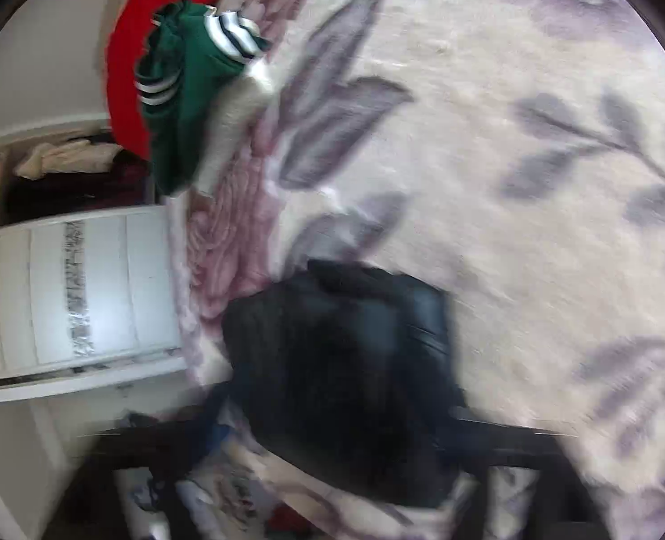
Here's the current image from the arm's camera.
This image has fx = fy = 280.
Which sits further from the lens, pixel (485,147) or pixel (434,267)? pixel (434,267)
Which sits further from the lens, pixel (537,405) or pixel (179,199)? pixel (179,199)
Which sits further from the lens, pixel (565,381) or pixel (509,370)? pixel (509,370)
